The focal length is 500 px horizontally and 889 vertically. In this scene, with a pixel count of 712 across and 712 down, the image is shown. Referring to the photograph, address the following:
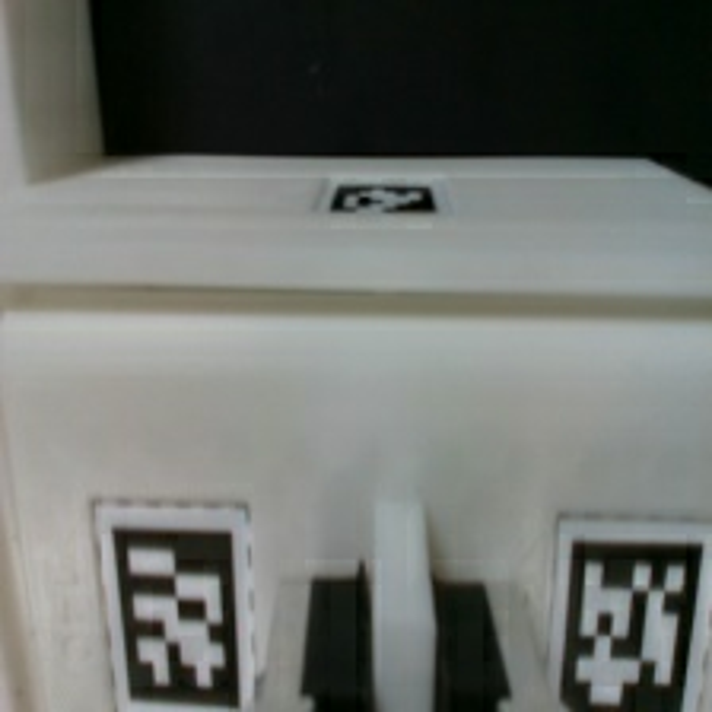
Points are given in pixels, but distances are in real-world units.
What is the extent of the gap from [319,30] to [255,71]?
0.056 feet

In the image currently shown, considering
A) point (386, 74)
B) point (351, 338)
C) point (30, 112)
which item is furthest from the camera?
point (386, 74)

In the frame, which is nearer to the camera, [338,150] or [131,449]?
[131,449]

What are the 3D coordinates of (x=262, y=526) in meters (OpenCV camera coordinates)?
(-0.014, 0.014, 0.074)

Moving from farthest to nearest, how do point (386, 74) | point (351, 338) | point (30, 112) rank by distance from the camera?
point (386, 74)
point (30, 112)
point (351, 338)

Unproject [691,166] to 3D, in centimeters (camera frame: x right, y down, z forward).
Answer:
(8.0, -2.5, 12.3)

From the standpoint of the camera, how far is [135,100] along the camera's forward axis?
0.422 feet

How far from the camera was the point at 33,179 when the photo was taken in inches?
4.10

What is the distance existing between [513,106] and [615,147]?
0.083 feet

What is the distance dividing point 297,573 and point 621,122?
100mm

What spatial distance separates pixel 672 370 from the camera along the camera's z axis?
77 mm

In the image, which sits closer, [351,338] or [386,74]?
[351,338]

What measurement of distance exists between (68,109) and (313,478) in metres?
0.085

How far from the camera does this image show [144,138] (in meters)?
0.130

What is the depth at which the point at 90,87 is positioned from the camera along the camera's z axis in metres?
0.125

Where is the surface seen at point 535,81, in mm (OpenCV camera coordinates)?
(42, -37, 121)

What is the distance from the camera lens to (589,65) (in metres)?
0.120

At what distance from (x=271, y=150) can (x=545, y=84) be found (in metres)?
0.068

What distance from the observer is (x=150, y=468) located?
0.072 metres

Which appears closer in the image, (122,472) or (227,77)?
(122,472)

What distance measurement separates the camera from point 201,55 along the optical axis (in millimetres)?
126

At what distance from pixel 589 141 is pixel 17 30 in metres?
0.126

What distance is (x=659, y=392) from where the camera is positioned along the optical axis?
0.076 metres
